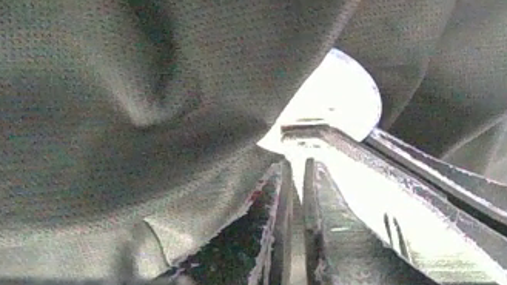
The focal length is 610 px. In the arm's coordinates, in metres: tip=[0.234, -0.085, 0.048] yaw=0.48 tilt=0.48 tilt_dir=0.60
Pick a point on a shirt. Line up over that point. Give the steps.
Shirt: at (110, 31)
Spot straight below the gripper: (275, 139)
Offset right in the picture ≈ -0.030 m
Offset up in the picture ≈ 0.037 m
Picture right, in the arm's axes = (cos(yaw), sin(yaw)) = (cos(0.48), sin(0.48)) = (0.887, 0.462)
Picture up, in the arm's axes = (-sin(yaw), cos(yaw)) = (-0.462, 0.887)
Move = offset right · picture right + offset up · picture up = -0.030 · (0.887, 0.462) + 0.037 · (-0.462, 0.887) = (-0.044, 0.019) m
New position = tip + move = (0.234, -0.085) + (-0.044, 0.019) = (0.190, -0.066) m
Length of the move = √((-0.044)² + 0.019²) = 0.048 m
Already lined up (within 0.02 m)? 0.048 ≥ 0.02, so no
